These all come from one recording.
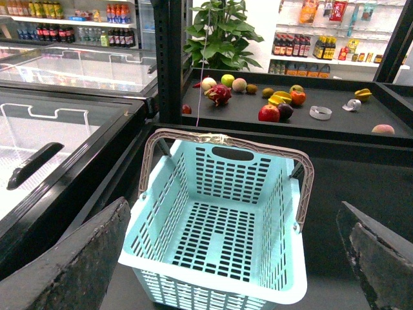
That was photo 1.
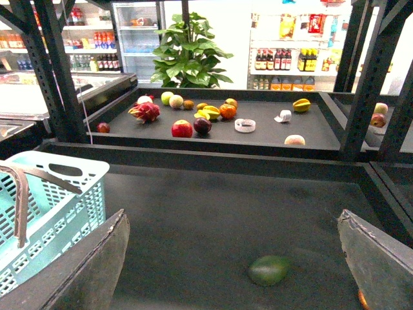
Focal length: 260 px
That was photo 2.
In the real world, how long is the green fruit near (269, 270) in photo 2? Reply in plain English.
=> around 9.5 centimetres
